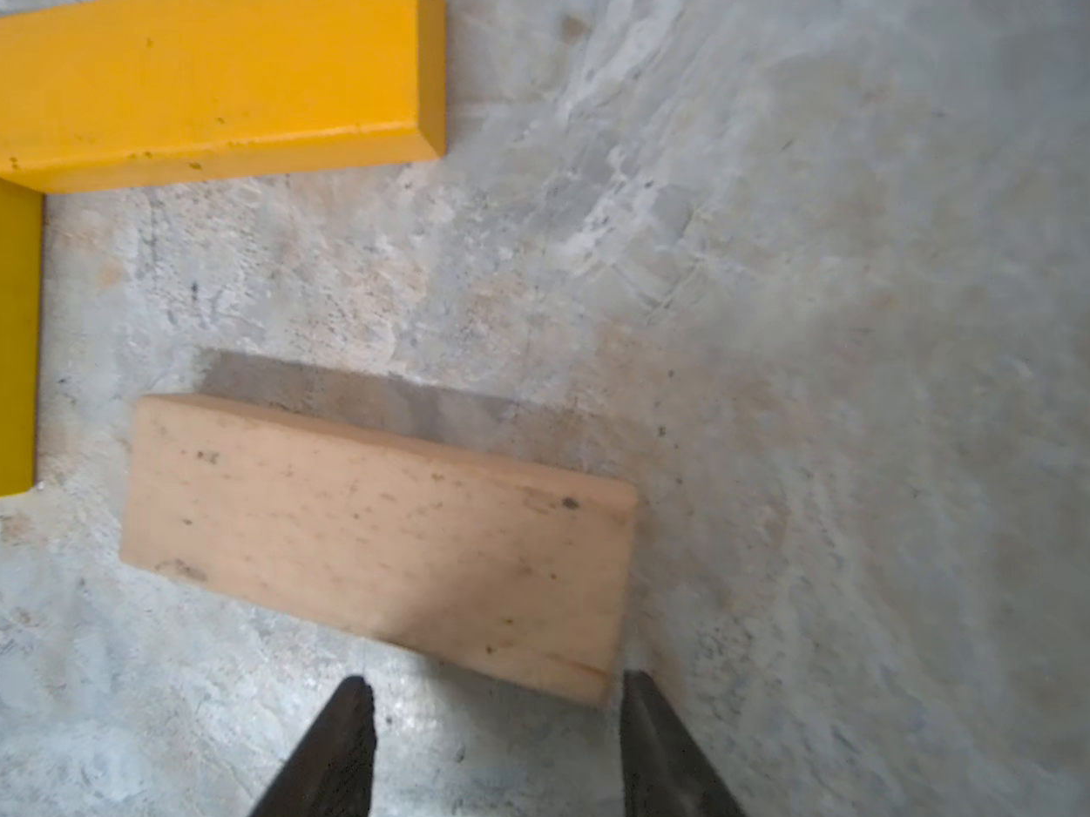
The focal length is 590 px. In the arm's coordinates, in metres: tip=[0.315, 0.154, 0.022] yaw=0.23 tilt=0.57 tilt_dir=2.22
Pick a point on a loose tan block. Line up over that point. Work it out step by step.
Loose tan block: pixel (383, 535)
Where the gripper would land: (508, 665)
Offset right in the picture ≈ -0.017 m
Offset up in the picture ≈ 0.024 m
Picture right, in the arm's axes = (cos(yaw), sin(yaw)) = (cos(0.23), sin(0.23)) = (0.974, 0.228)
Picture up, in the arm's axes = (-sin(yaw), cos(yaw)) = (-0.228, 0.974)
Move = offset right * picture right + offset up * picture up = -0.017 * (0.974, 0.228) + 0.024 * (-0.228, 0.974) = (-0.022, 0.019) m
Goal = tip + move = (0.315, 0.154) + (-0.022, 0.019) = (0.293, 0.173) m
Distance to move = sqrt((-0.022)^2 + 0.019^2) = 0.029 m
Lined up before moving (within 0.02 m)? 0.029 >= 0.02, so no
